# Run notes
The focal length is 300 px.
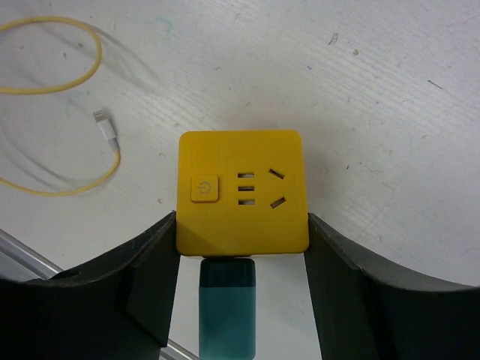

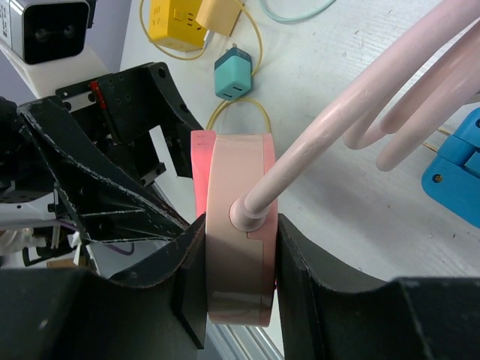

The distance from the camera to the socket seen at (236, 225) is 11.2 centimeters.
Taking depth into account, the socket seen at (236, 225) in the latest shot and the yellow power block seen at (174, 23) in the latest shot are 34.7 centimeters apart.
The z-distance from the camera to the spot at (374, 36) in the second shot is 23.1 centimeters.
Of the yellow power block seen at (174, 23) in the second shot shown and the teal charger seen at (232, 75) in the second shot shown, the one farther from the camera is the yellow power block.
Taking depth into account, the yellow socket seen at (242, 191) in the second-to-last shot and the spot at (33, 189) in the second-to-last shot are 21.6 centimeters apart.
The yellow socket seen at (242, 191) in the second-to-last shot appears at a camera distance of 12.7 centimeters.
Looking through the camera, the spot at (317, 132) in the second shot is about 7.2 centimeters away.
